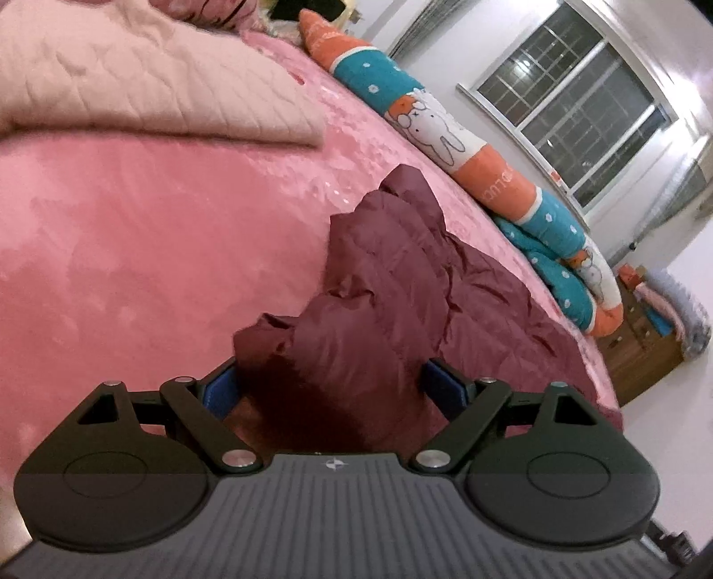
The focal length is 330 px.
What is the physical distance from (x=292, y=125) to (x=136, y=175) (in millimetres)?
204

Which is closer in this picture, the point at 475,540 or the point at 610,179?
the point at 475,540

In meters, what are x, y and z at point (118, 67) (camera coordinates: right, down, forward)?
(-0.169, -0.164, 0.167)

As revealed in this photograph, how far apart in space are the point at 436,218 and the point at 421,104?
701mm

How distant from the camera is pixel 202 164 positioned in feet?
0.789

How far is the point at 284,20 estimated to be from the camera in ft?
3.021

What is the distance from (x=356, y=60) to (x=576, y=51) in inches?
81.70

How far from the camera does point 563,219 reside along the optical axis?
767 millimetres

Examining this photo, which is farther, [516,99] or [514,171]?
[516,99]

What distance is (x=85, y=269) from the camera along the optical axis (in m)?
0.129

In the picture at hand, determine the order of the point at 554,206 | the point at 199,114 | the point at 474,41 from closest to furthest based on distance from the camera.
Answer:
1. the point at 199,114
2. the point at 554,206
3. the point at 474,41

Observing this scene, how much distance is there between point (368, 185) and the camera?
0.427m

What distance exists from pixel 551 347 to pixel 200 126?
0.370m

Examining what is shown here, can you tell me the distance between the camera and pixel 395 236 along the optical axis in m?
0.170

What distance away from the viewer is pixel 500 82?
72.66 inches

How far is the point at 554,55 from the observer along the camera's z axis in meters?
1.563

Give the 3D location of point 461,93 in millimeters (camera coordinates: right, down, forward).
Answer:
(852, -1305, 1895)
